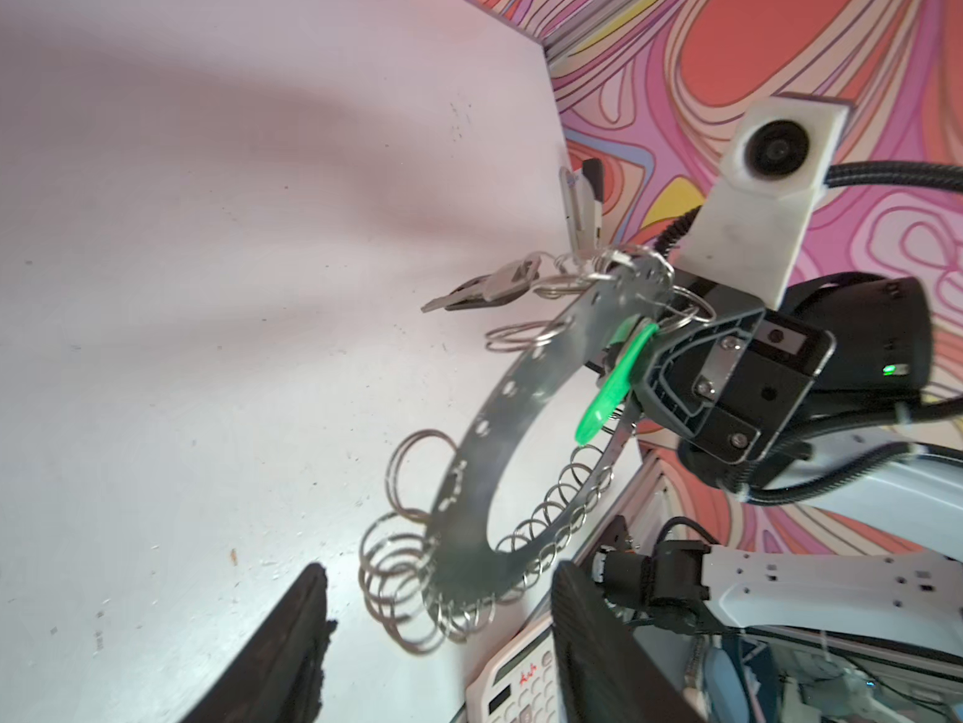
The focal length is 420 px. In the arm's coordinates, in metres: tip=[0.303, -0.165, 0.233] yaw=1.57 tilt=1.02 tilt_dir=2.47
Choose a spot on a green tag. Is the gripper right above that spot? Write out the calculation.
Green tag: pixel (612, 384)
Spot straight below the gripper: (176, 518)
Error right in the picture ≈ 0.065 m
Error up in the picture ≈ 0.050 m
Picture right, in the arm's axes = (cos(yaw), sin(yaw)) = (cos(1.57), sin(1.57)) = (0.001, 1.000)
Picture up, in the arm's axes = (-sin(yaw), cos(yaw)) = (-1.000, 0.001)
Move = error right * picture right + error up * picture up = 0.065 * (0.001, 1.000) + 0.050 * (-1.000, 0.001) = (-0.050, 0.065) m
New position = tip + move = (0.303, -0.165) + (-0.050, 0.065) = (0.253, -0.100) m
Length of the move = sqrt((-0.050)^2 + 0.065^2) = 0.082 m
Lined up (within 0.02 m)? 0.082 >= 0.02, so no
